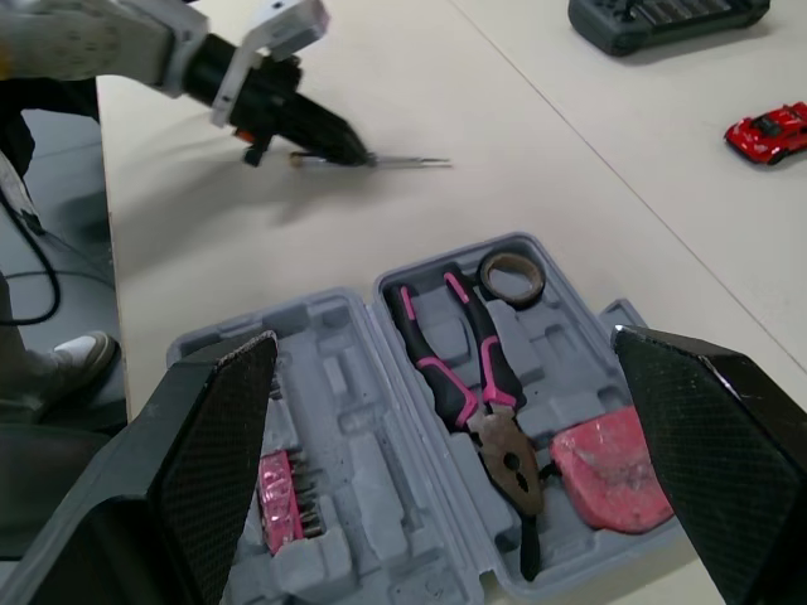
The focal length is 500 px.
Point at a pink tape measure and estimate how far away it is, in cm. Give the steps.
Location: (610, 469)
Edges: (588, 421), (629, 533)
Apparent size = √((629 - 588)² + (533 - 421)²) = 119 px
Real size ≈ 5.8 cm
Depth = focal length × real size / apparent size = 500 × 5.8 / 119 = 24.4 cm
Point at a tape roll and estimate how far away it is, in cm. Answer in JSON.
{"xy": [511, 275], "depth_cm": 34.2}
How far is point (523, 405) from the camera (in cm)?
28.7
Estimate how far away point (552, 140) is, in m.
0.437
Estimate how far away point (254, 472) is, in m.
0.086
